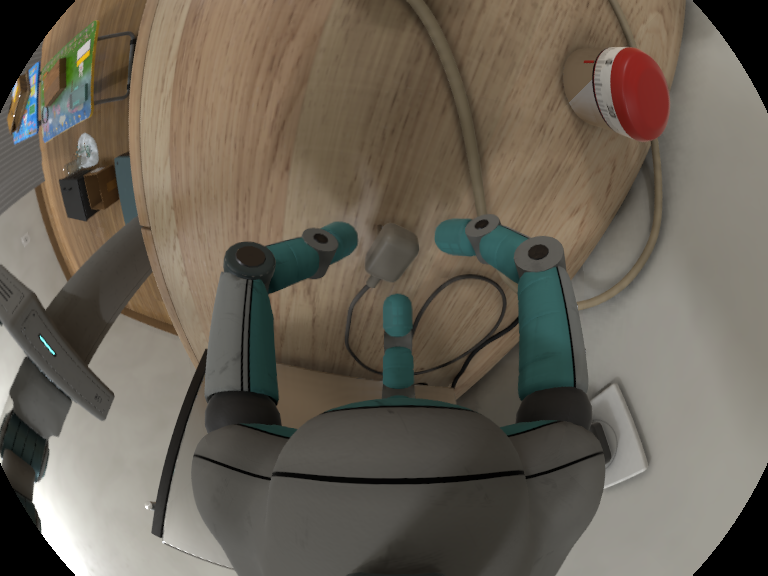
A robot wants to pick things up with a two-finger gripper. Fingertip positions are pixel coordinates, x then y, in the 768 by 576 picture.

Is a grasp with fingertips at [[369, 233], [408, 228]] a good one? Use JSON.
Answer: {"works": false, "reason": "too_narrow"}

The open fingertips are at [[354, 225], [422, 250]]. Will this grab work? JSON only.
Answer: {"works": true}

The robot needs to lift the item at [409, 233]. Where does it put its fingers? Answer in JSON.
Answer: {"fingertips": [[343, 219], [430, 257]]}

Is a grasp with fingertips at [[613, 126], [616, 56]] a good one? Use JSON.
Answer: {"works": false, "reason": "too_narrow"}

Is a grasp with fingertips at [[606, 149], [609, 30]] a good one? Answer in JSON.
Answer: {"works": true}

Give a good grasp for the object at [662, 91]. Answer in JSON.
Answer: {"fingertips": [[608, 32], [618, 147]]}

